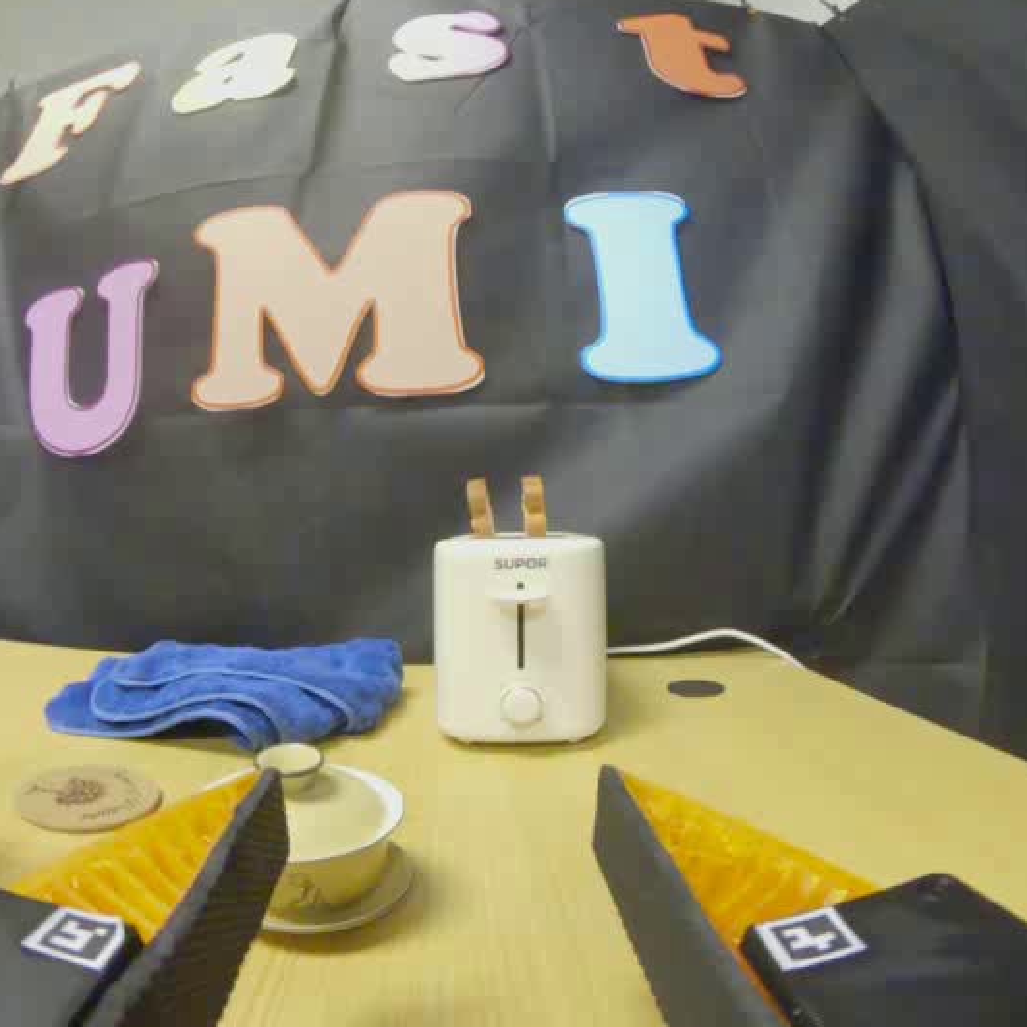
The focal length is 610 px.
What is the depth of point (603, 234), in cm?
74.7
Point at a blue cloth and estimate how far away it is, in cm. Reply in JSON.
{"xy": [261, 693], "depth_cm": 45.5}
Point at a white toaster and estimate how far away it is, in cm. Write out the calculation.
Pixel: (518, 582)
Edge pixels: (435, 638), (605, 638)
Apparent span = 605 - 435 = 170 px
Actual span ≈ 13.2 cm
Distance from the camera = focal length · actual span / apparent span = 610 · 13.2 / 170 = 47.4 cm
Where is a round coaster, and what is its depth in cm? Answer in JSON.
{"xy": [72, 800], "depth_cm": 30.9}
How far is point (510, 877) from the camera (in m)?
0.270
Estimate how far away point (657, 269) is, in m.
0.737
